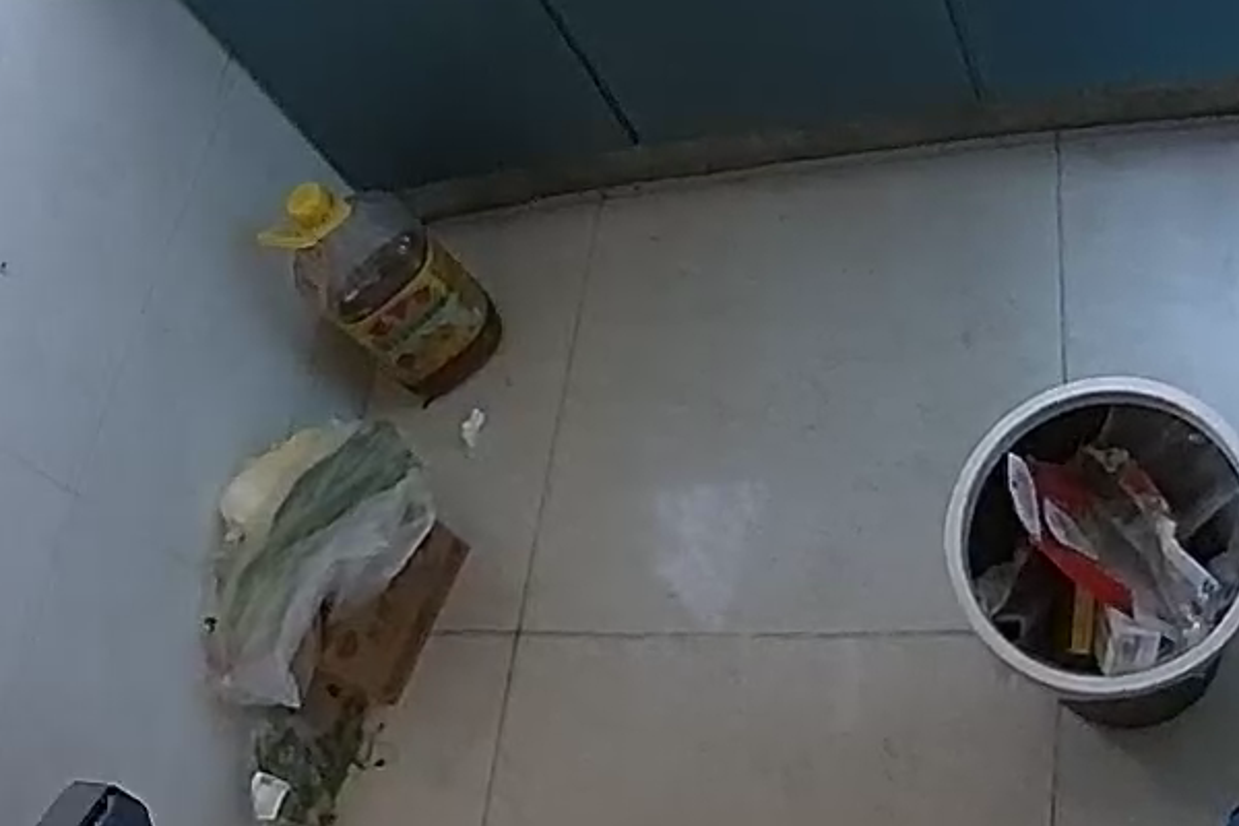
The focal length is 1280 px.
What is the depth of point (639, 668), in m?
1.32
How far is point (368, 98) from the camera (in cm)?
149.7
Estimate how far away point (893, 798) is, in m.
1.16
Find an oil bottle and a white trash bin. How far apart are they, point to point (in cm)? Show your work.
Oil bottle: pixel (397, 296), depth ≈ 145.4 cm
White trash bin: pixel (1114, 548), depth ≈ 96.8 cm
Difference across the image ≈ 72.0 cm
Depth difference = 145.4 − 96.8 = 48.6 cm
Distance = √(difference across the image² + depth difference²) = √(72.0² + 48.6²) = 86.9 cm
